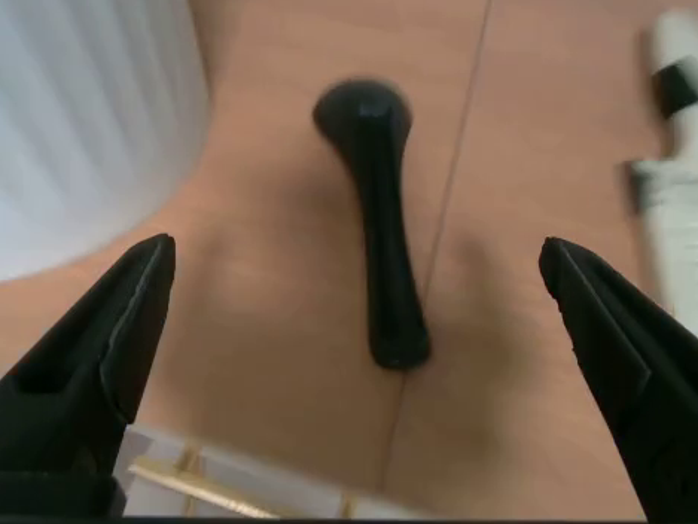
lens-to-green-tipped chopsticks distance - Not in view
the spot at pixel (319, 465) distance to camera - 16.6 cm
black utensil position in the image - (381, 218)
